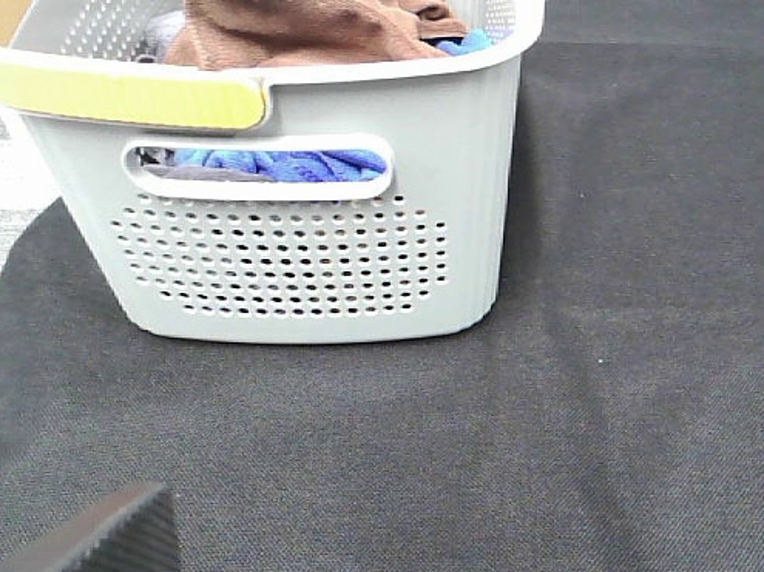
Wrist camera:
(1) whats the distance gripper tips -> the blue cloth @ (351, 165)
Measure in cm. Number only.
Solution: 32.0
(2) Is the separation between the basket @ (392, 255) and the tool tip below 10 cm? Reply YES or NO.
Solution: NO
